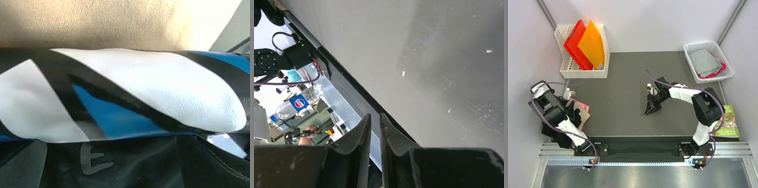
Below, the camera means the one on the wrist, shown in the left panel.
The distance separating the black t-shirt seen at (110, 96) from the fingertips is 0.070 metres.
